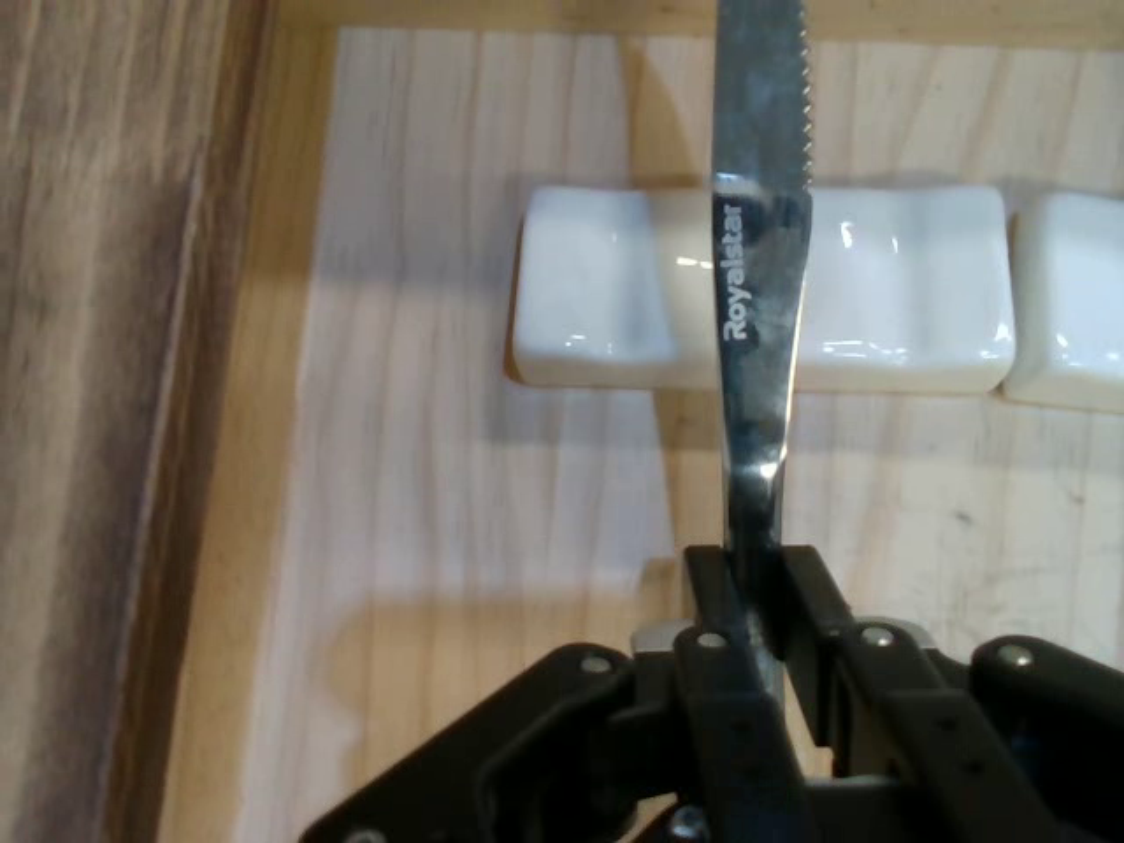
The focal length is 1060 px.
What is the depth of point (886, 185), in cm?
24.9
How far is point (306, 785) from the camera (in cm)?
23.6
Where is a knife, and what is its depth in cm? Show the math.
Position in the image: (763, 136)
Endpoints: (717, 302), (799, 302)
Apparent size = 799 - 717 = 82 px
Real size ≈ 1.3 cm
Distance from the camera = focal length * real size / apparent size = 1060 * 1.3 / 82 = 16.8 cm
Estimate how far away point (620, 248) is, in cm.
23.3
